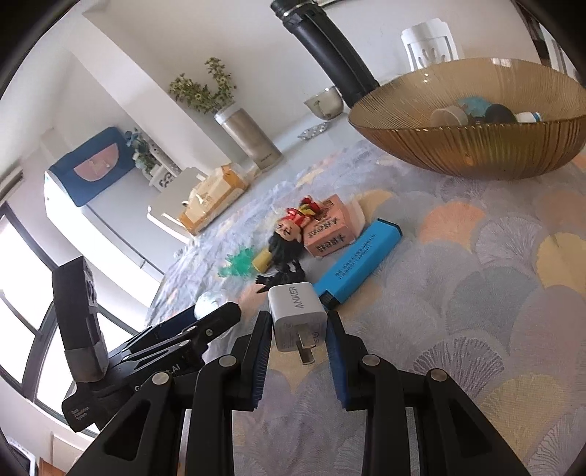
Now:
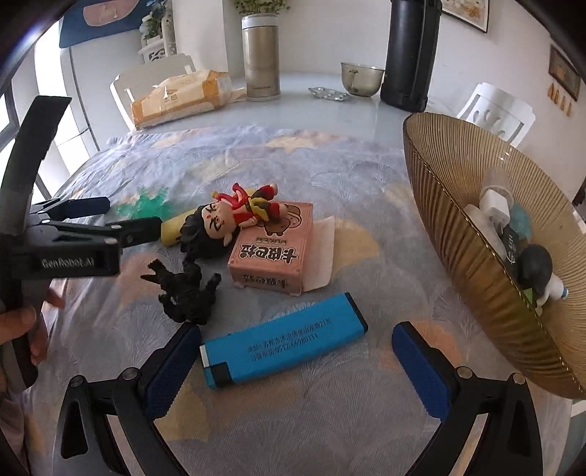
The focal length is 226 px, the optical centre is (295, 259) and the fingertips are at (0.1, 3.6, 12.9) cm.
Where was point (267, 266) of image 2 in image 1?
[326, 232]
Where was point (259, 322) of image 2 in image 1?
[336, 262]
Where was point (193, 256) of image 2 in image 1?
[283, 261]
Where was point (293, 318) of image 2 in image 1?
[353, 247]
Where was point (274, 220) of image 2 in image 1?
[318, 212]
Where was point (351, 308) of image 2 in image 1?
[384, 223]
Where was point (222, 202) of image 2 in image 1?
[284, 220]
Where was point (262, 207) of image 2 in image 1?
[307, 208]
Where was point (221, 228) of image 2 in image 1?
[291, 231]
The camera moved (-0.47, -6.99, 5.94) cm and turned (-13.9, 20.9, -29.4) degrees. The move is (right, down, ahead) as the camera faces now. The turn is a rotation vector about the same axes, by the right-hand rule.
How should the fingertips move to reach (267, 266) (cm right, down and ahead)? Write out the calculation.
Match in image 1: (326, 232)
Lens distortion: small
With the camera's turn undone = (326, 232) rotated by (13.9, -20.9, 29.4) degrees = (270, 174)
Disparity in y = 174 - 266 = -92 px
Pixels from centre = 174 - 259 = -85 px
Depth = (focal length × move down - pixels from centre × move ahead) / disparity = (226 × (-6.99) - (-85) × 5.94) / (-92) = (-1579.74 - (-504.9)) / (-92) = -1074.84 / (-92) = 11.7 cm
Right of the camera = (x - centre x) × depth / focal length = (267 - 295) × 11.7 / 226 = -1.4 cm
Down from the camera = (y - centre y) × depth / focal length = (266 - 259) × 11.7 / 226 = 0.4 cm
Offset = (right, down, depth) - fingertips = (-1.4, 0.4, 11.7) - (0.1, 3.6, 12.9) = (-1.5, -3.2, -1.2) cm
Between the fingers? no
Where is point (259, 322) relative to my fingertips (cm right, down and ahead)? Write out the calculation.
Match in image 1: (336, 262)
Lens distortion: small
With the camera's turn undone = (336, 262) rotated by (13.9, -20.9, 29.4) degrees = (263, 207)
Disparity in y = 207 - 322 = -115 px
Pixels from centre = 207 - 259 = -52 px
Depth = (focal length × move down - pixels from centre × move ahead) / disparity = (226 × (-6.99) - (-52) × 5.94) / (-115) = (-1579.74 - (-308.88)) / (-115) = -1270.86 / (-115) = 11.1 cm
Right of the camera = (x - centre x) × depth / focal length = (259 - 295) × 11.1 / 226 = -1.8 cm
Down from the camera = (y - centre y) × depth / focal length = (322 - 259) × 11.1 / 226 = 3.1 cm
Offset = (right, down, depth) - fingertips = (-1.8, 3.1, 11.1) - (0.1, 3.6, 12.9) = (-1.9, -0.5, -1.8) cm
Between the fingers? yes
